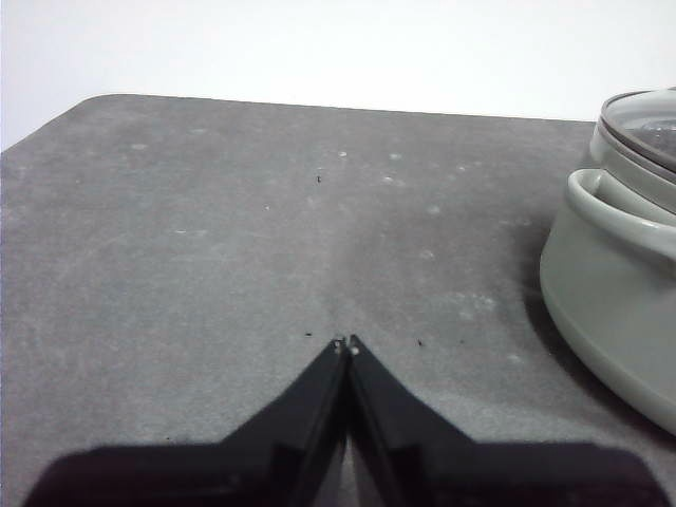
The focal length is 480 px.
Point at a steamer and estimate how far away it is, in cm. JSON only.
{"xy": [612, 286], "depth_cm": 24.6}
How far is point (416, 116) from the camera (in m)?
0.729
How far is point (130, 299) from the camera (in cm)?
32.3
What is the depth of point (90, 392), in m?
0.257
